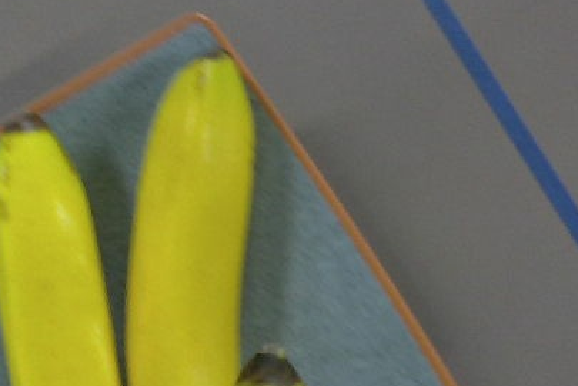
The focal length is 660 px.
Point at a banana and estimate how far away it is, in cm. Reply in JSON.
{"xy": [47, 273], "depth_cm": 23.5}
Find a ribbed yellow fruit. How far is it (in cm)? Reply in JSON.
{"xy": [190, 229], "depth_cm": 23.6}
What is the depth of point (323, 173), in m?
0.318
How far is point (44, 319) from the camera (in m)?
0.233
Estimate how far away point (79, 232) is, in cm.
24.0
